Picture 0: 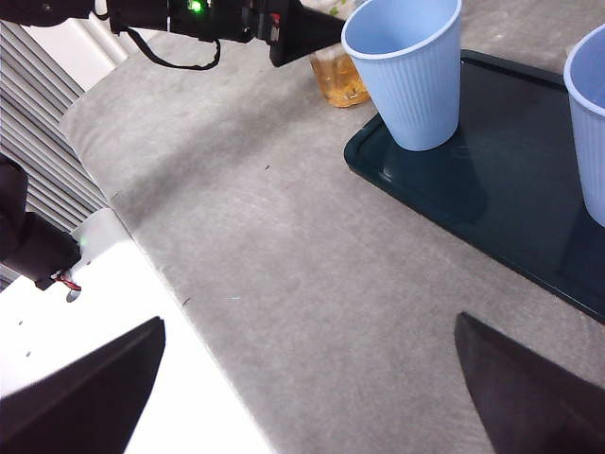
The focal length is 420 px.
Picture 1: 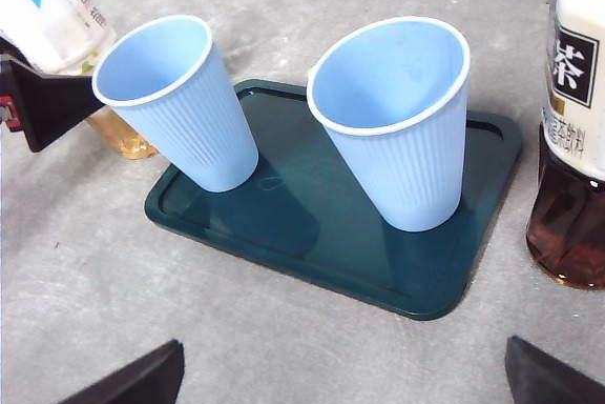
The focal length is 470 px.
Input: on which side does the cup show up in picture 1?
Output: left
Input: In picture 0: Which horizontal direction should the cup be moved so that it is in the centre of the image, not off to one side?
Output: left
